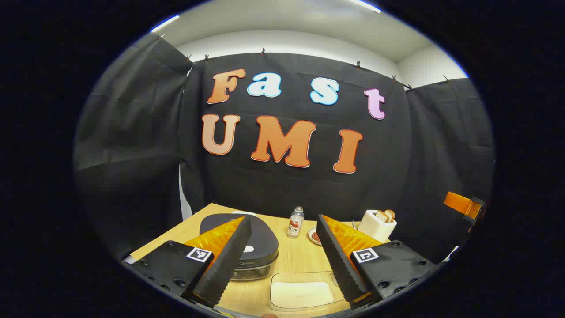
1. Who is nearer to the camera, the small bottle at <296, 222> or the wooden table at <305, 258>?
wooden table
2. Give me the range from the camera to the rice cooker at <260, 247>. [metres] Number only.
0.317
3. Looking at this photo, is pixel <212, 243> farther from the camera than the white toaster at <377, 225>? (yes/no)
no
